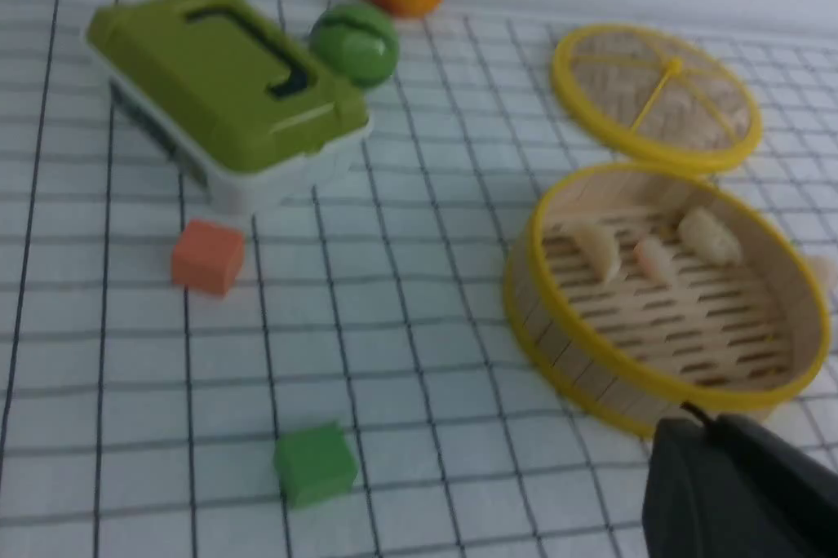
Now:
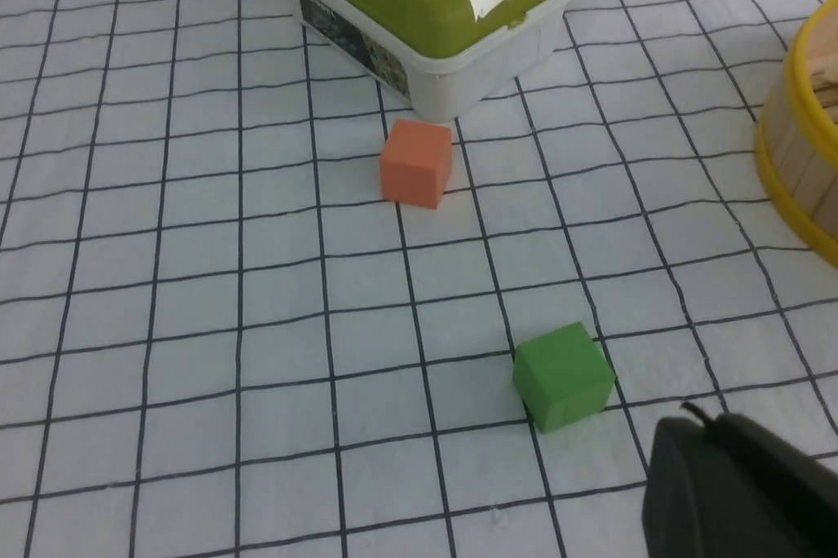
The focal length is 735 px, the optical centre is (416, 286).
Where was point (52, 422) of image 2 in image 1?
out of view
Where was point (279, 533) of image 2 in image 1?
out of view
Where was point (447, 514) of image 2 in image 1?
out of view
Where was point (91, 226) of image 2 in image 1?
out of view
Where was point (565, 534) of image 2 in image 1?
out of view
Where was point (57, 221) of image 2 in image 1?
out of view
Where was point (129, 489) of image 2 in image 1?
out of view
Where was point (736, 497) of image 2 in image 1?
on the gripper
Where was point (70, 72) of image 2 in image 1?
out of view
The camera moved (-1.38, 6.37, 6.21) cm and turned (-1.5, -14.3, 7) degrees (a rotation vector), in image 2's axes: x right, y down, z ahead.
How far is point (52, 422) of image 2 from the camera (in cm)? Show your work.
Same point in image 1: out of view, so can't triangulate
Depth by eye ~ 37.1 cm
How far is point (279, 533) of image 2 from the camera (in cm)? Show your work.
Same point in image 1: out of view, so can't triangulate
Depth by eye ~ 33.5 cm
